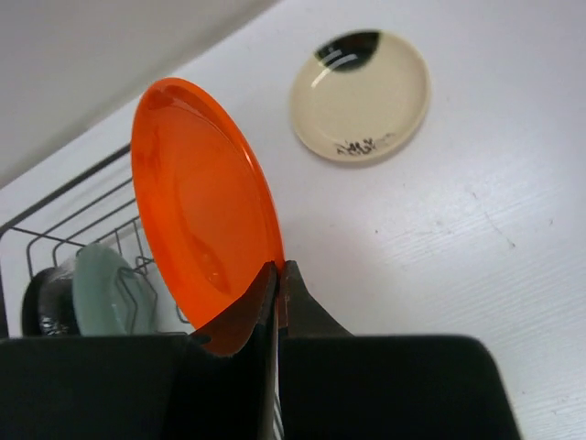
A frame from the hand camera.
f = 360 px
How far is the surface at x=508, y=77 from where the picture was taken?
35 centimetres
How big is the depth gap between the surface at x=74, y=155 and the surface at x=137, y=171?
33 centimetres
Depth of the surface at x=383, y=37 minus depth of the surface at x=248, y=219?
22 centimetres
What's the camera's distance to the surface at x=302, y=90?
42 centimetres
